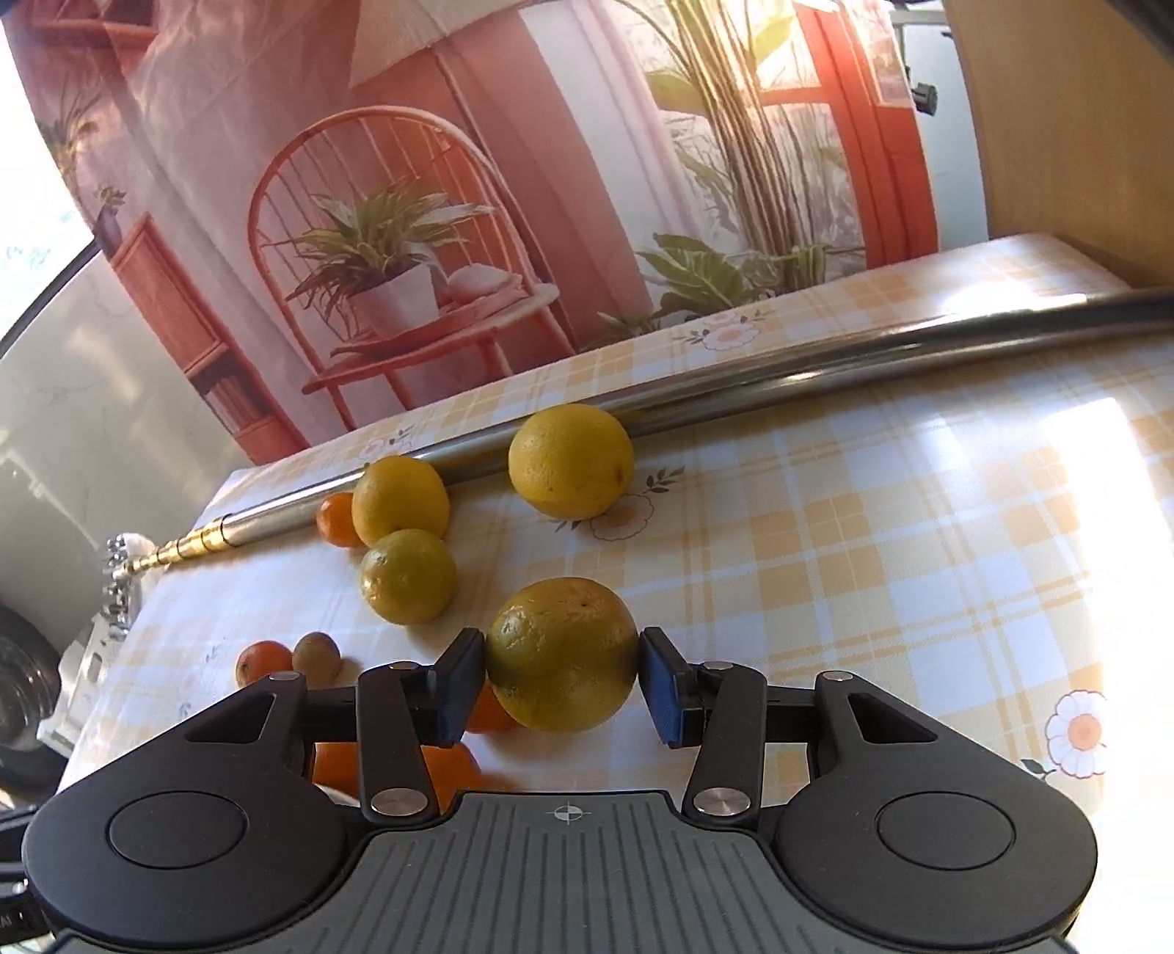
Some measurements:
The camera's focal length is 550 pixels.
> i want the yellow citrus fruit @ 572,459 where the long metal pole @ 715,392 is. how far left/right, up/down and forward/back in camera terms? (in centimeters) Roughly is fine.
right 7, up 4, forward 3
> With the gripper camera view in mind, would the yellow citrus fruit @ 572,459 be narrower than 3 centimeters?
no
